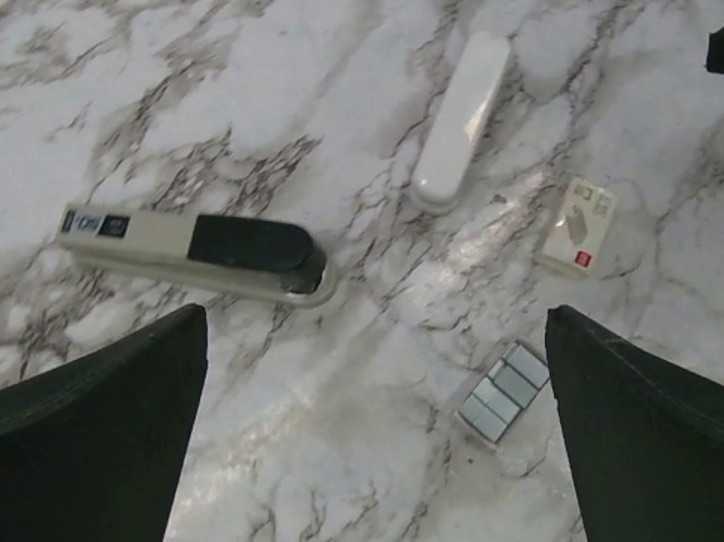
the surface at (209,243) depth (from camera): 30.1 centimeters
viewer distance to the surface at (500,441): 32.7 centimeters
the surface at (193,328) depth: 14.2 centimeters
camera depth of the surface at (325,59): 38.2 centimeters
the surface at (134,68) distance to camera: 38.3 centimeters
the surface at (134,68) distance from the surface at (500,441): 32.3 centimeters
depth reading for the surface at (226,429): 33.2 centimeters
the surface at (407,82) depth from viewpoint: 37.8 centimeters
